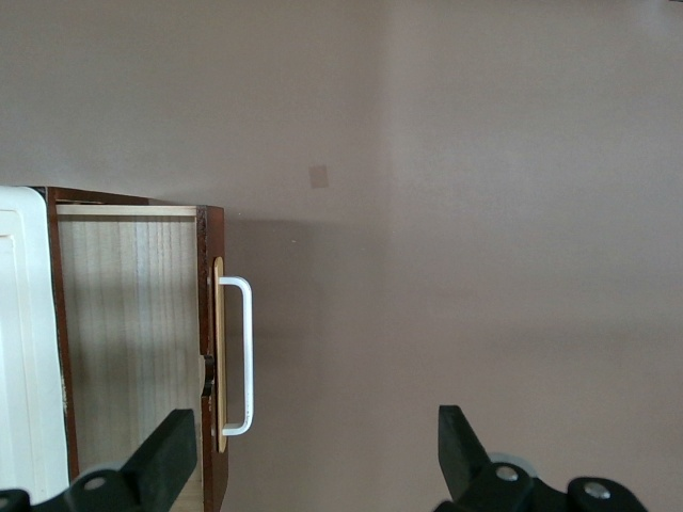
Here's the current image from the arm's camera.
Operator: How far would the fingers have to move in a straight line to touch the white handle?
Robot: 12.4in
